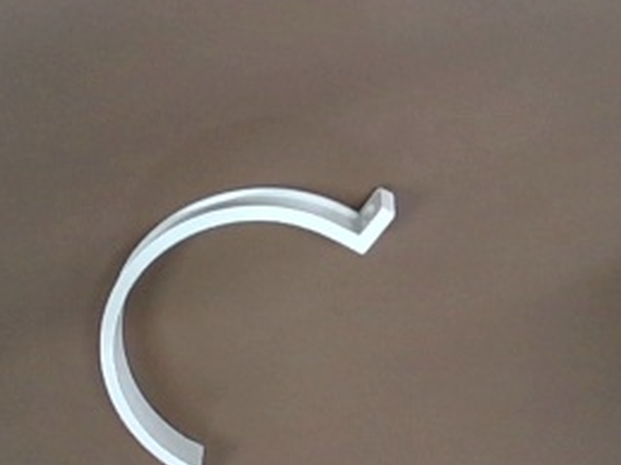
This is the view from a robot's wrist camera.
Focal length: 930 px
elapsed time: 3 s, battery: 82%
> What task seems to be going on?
Unclear; possibly picking up the curved part.
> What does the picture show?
A white curved piece with a bent, angled end lies on a plain brown surface, partly cut off at the bottom of the frame.
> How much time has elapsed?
3 s
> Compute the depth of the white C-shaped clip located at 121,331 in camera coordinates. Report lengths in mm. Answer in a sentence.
That's 466 mm.
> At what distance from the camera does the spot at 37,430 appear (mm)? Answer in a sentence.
I'd estimate 487 mm.
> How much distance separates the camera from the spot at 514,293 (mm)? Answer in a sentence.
The depth is 467 mm.
